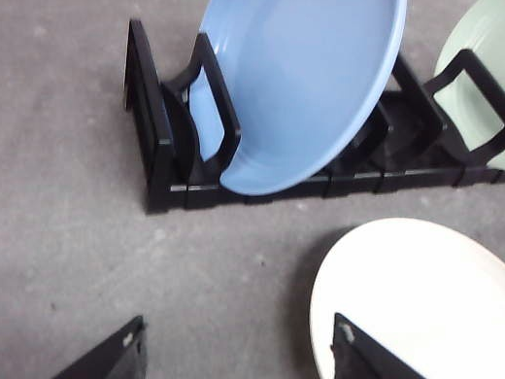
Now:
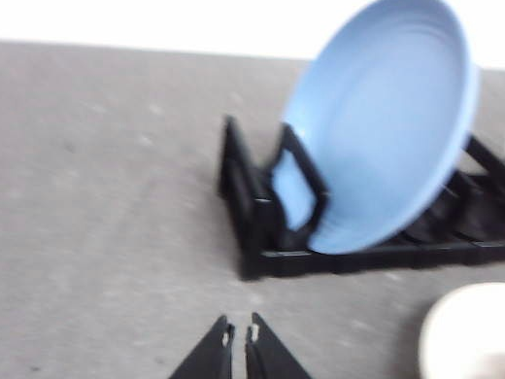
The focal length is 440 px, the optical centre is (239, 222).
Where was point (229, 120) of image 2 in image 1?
[132, 23]
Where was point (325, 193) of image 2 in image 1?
[235, 132]
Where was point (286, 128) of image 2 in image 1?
[200, 37]
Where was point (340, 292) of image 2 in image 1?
[247, 225]
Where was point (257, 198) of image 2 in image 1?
[158, 139]
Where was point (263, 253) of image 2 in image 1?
[170, 187]
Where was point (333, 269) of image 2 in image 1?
[243, 200]
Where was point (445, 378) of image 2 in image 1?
[331, 314]
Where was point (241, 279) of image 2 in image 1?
[146, 212]
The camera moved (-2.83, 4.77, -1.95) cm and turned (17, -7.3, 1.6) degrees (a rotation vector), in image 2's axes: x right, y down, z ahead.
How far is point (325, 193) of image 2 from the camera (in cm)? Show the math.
In image 1: (235, 132)
Lens distortion: small
With the camera's turn undone = (235, 132) rotated by (-17, 7.3, -1.6) degrees = (291, 263)
Parallax in y = 263 - 193 = 70 px
Pixels from centre = 263 - 222 = 41 px
Depth = (focal length · move down - pixels from centre · move ahead) / parallax = (440 · 4.77 - 41 · (-1.95)) / 70 = (2098.8 - (-79.95)) / 70 = 2178.75 / 70 = 31.1 cm
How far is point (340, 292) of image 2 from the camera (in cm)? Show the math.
In image 1: (247, 225)
Lens distortion: small
With the camera's turn undone = (247, 225) rotated by (-17, 7.3, -1.6) degrees = (308, 360)
Parallax in y = 360 - 292 = 68 px
Pixels from centre = 360 - 222 = 138 px
Depth = (focal length · move down - pixels from centre · move ahead) / parallax = (440 · 4.77 - 138 · (-1.95)) / 68 = (2098.8 - (-269.1)) / 68 = 2367.9 / 68 = 34.8 cm
